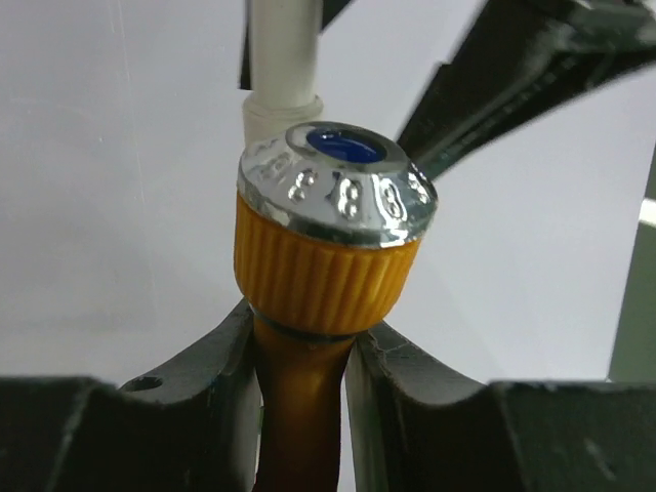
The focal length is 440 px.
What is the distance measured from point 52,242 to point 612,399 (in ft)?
1.95

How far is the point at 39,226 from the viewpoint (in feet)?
1.65

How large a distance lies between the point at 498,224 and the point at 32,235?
59.3 centimetres

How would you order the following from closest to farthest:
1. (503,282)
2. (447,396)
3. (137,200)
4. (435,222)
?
(447,396) → (137,200) → (435,222) → (503,282)

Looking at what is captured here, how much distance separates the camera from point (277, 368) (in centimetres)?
10.6

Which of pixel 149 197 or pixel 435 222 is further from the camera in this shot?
pixel 435 222

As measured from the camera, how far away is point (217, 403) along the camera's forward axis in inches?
2.50

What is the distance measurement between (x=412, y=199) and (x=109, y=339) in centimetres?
57.5

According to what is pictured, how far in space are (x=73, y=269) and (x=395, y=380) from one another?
1.823ft

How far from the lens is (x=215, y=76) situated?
19.30 inches

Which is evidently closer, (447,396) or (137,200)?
(447,396)

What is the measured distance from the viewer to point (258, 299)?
9.9 centimetres

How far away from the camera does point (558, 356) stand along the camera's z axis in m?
0.71

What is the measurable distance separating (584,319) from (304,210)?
73.7 cm

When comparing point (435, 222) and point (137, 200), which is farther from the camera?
point (435, 222)

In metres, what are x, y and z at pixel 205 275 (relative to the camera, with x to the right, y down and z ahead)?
(-0.158, 0.037, 0.561)

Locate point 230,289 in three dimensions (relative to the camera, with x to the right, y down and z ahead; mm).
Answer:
(-128, 57, 574)

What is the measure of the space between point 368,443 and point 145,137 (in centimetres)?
49.7

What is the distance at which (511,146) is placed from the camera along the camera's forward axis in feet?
1.91

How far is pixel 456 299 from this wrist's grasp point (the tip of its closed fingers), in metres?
0.53

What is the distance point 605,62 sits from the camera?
140 mm

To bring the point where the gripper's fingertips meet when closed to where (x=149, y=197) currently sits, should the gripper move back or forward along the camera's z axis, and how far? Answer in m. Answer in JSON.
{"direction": "forward", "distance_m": 0.368}

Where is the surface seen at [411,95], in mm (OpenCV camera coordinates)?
(100, -182, 541)

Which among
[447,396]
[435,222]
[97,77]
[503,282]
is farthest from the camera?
[503,282]

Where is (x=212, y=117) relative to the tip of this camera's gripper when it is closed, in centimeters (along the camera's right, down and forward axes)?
(-12.4, -16.5, 35.3)

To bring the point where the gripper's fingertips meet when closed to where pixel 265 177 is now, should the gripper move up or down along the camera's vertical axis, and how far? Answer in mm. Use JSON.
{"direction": "up", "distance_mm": 31}

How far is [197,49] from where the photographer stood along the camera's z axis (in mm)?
478
